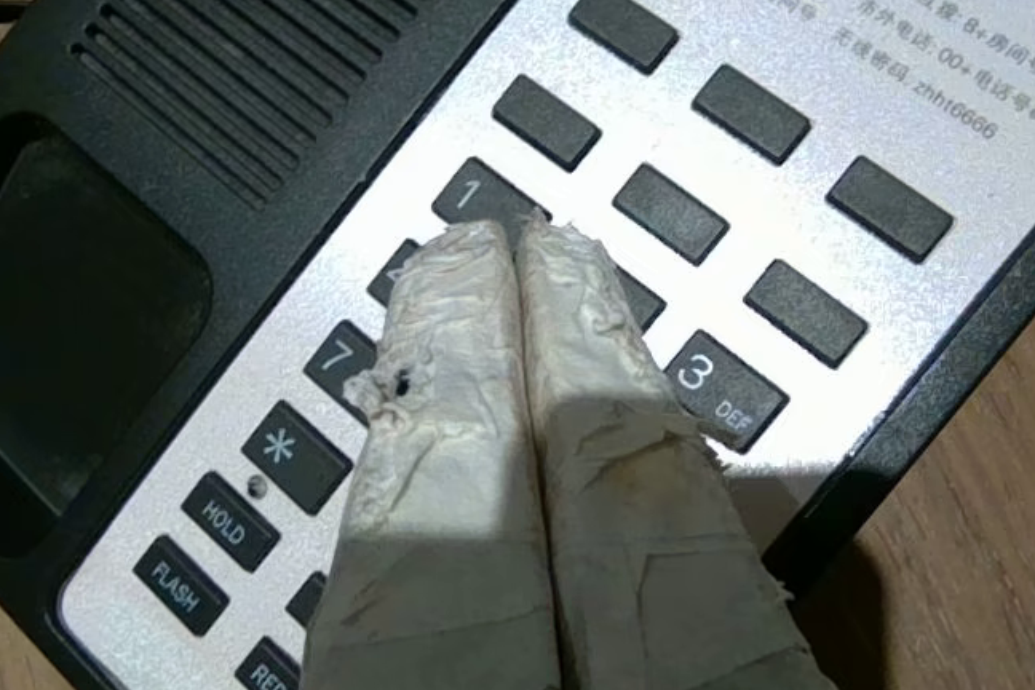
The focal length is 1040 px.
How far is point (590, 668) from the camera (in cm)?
7.0
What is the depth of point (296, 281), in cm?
15.3
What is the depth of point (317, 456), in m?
0.149
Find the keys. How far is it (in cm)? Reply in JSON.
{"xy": [676, 216], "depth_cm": 13.9}
